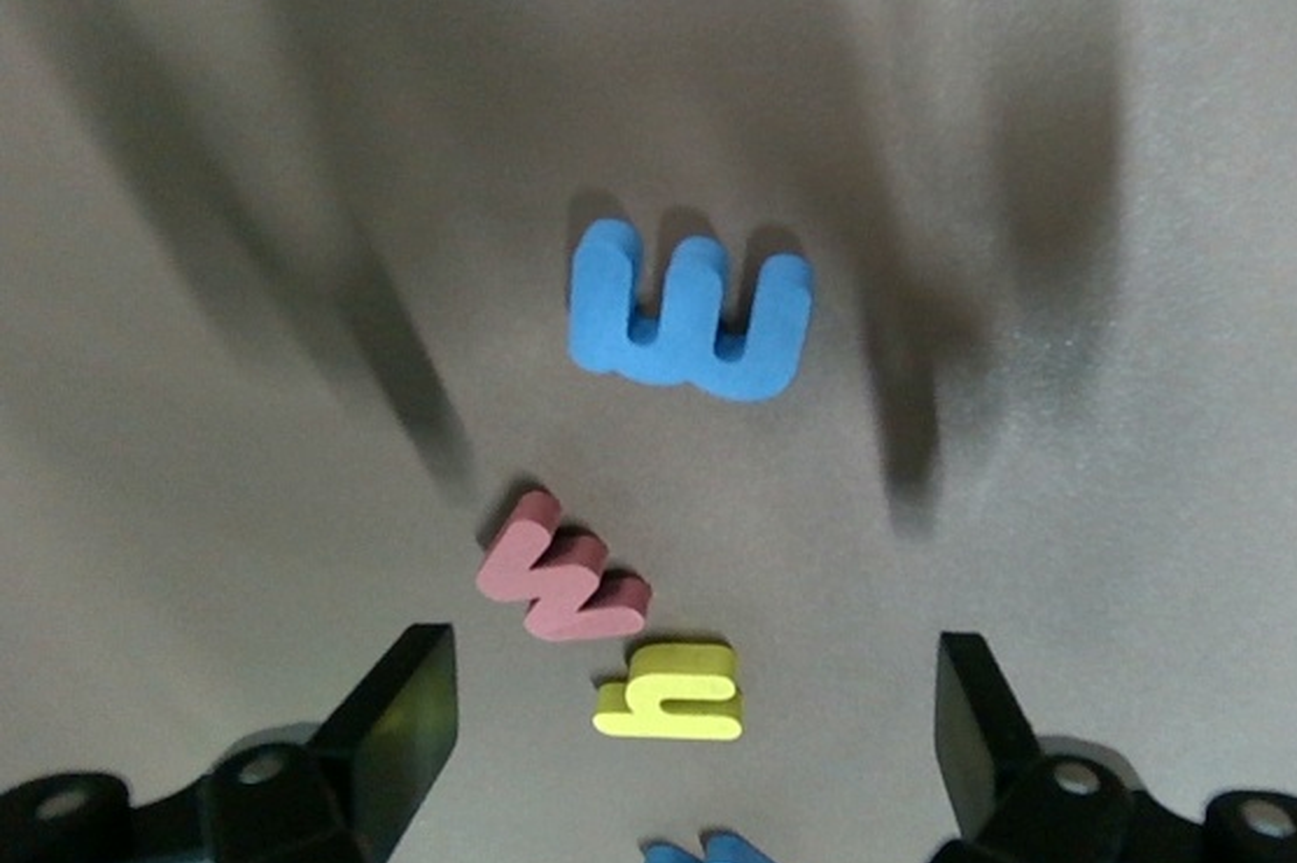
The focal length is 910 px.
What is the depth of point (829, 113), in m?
0.126
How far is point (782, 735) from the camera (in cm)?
20.8
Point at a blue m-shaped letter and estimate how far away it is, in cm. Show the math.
Pixel: (677, 348)
Edges: (672, 384), (701, 237)
Apparent size = sqrt((701 - 672)^2 + (384 - 237)^2) = 150 px
True size: about 2.4 cm
Depth = focal length * true size / apparent size = 910 * 2.4 / 150 = 14.6 cm
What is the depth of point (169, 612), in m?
0.205
